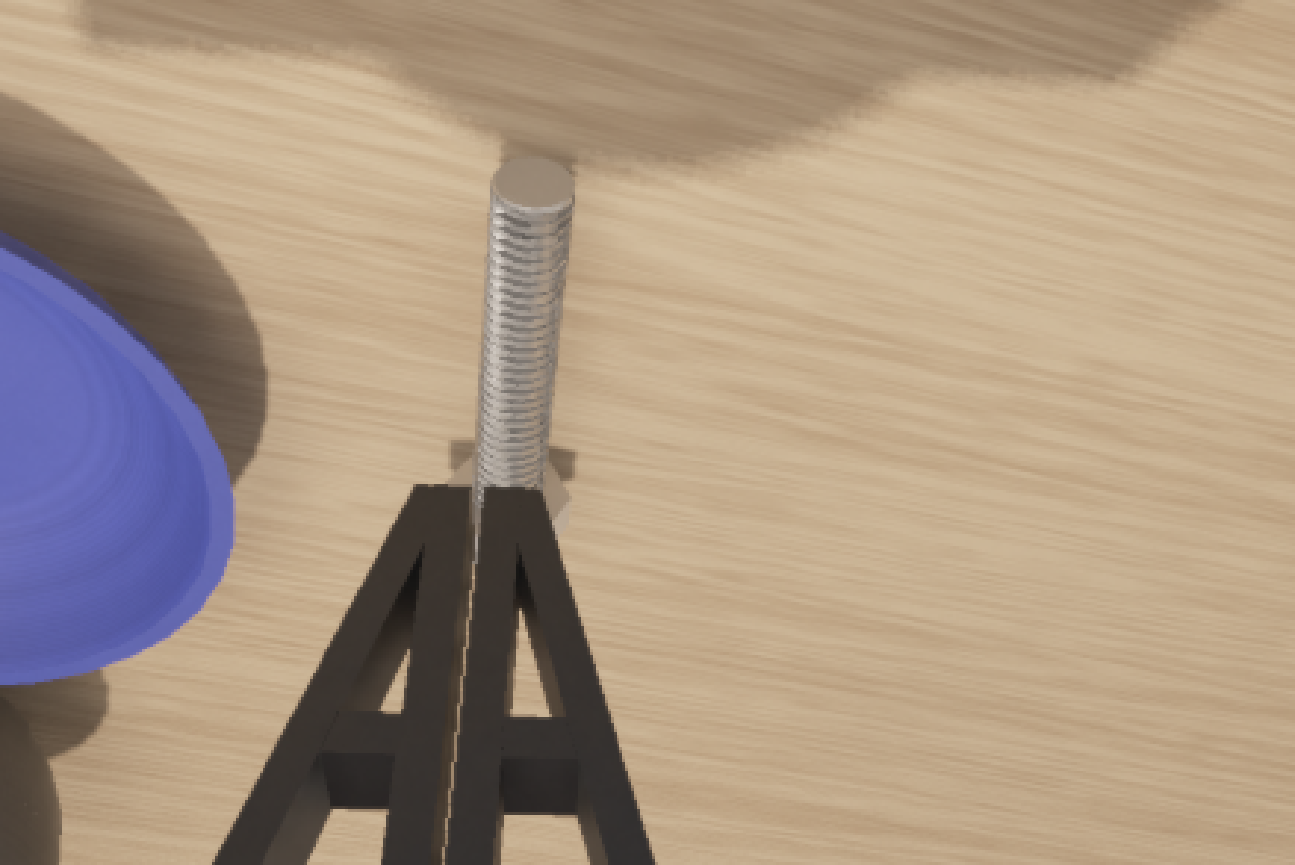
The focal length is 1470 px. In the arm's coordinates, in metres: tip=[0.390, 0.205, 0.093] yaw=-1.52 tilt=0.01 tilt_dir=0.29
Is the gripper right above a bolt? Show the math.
Bolt: at (520, 335)
Going straight down, the gripper lands at: (525, 104)
Error right in the picture ≈ 0.000 m
Error up in the picture ≈ -0.025 m
Picture right, in the arm's axes = (cos(yaw), sin(yaw)) = (cos(-1.52), sin(-1.52)) = (0.051, -0.999)
Picture up, in the arm's axes = (-sin(yaw), cos(yaw)) = (0.999, 0.051)
Move = error right × picture right + error up × picture up = 0.000 × (0.051, -0.999) + (-0.025) × (0.999, 0.051) = (-0.025, -0.001) m
New position = tip + move = (0.390, 0.205) + (-0.025, -0.001) = (0.365, 0.204) m
Distance to move = √((-0.025)² + (-0.001)²) = 0.025 m
Lined up (within 0.02 m)? 0.025 ≥ 0.02, so no
